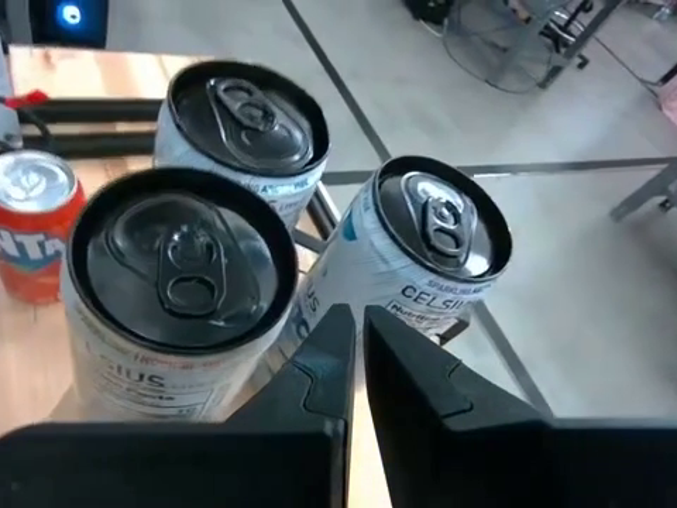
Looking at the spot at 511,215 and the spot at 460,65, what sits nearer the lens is the spot at 511,215.
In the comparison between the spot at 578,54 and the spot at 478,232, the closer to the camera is the spot at 478,232.
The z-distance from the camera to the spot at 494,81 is 2.92m.
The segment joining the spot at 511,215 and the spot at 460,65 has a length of 1.25m.
